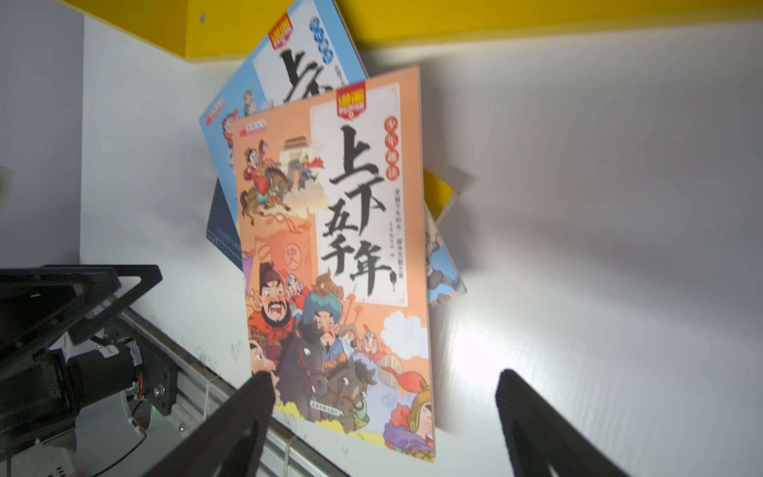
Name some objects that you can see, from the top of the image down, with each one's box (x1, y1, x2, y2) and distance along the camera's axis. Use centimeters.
- blue comic book: [200, 0, 366, 224]; 20.4 cm
- orange comic book: [233, 67, 434, 460]; 19.7 cm
- yellow panel: [423, 169, 453, 221]; 17.6 cm
- dark blue book: [206, 180, 243, 270]; 27.0 cm

